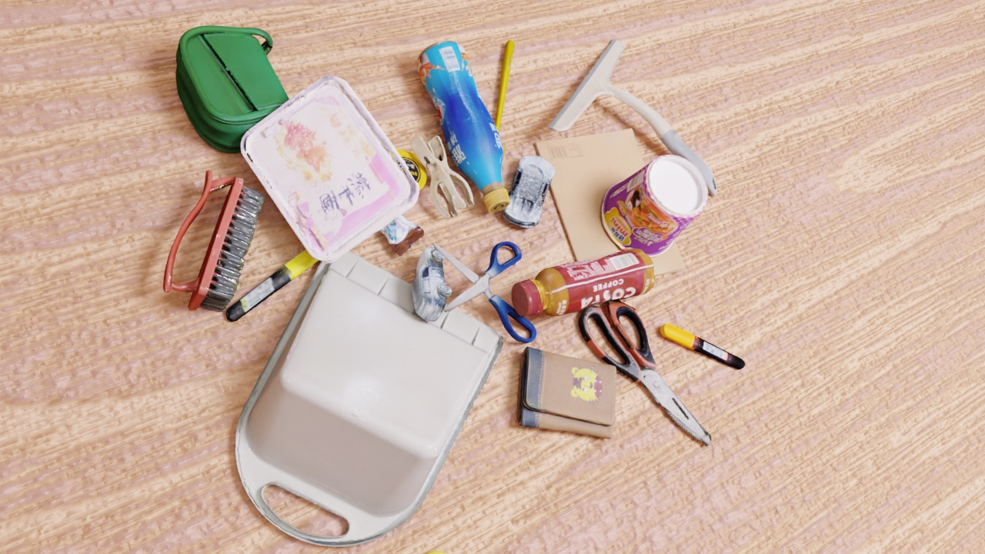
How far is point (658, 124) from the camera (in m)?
0.940
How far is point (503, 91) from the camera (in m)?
0.918
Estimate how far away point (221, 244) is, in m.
0.690
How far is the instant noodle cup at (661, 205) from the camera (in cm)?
87.7
